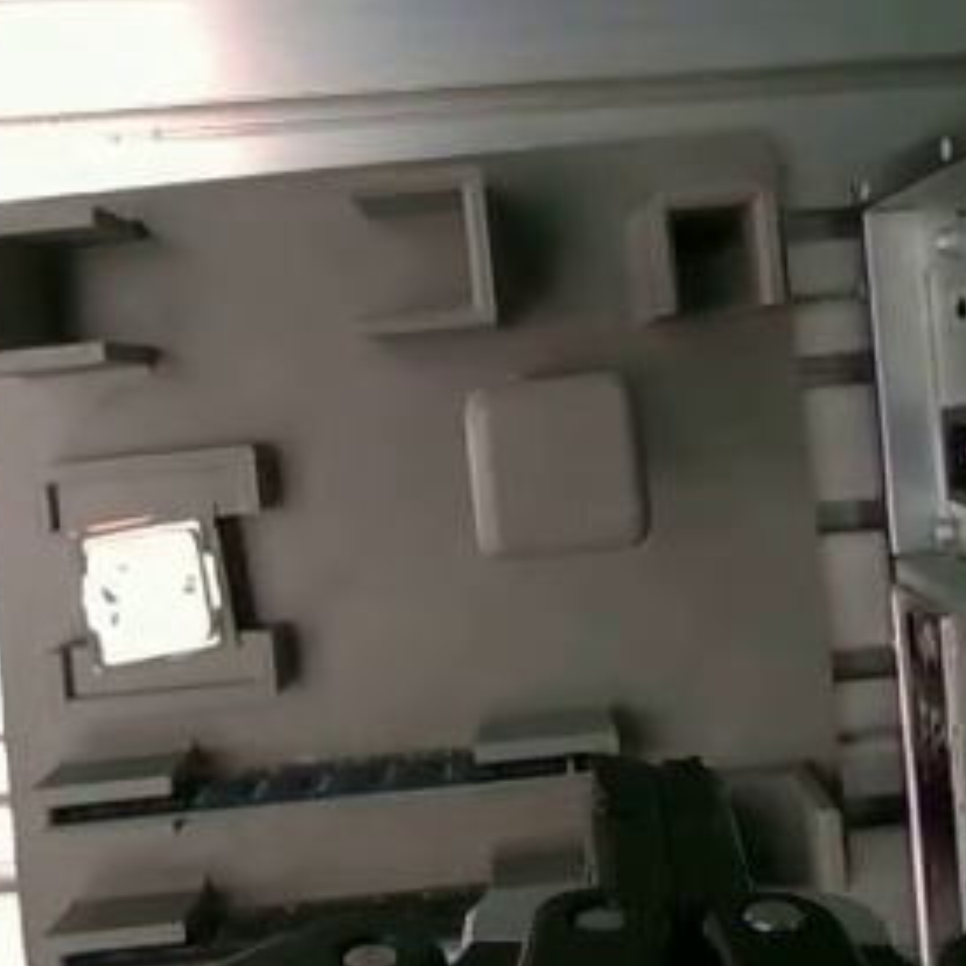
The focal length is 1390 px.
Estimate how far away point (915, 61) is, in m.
0.38
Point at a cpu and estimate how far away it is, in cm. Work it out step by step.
Pixel: (148, 593)
Edge pixels: (81, 602), (227, 582)
Span in pixels = sqrt((227 - 81)^2 + (602 - 582)^2) = 147 px
Real span: about 3.7 cm
Distance from the camera = focal length * real span / span in pixels = 1390 * 3.7 / 147 = 35.0 cm
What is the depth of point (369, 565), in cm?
36.4
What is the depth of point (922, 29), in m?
0.38
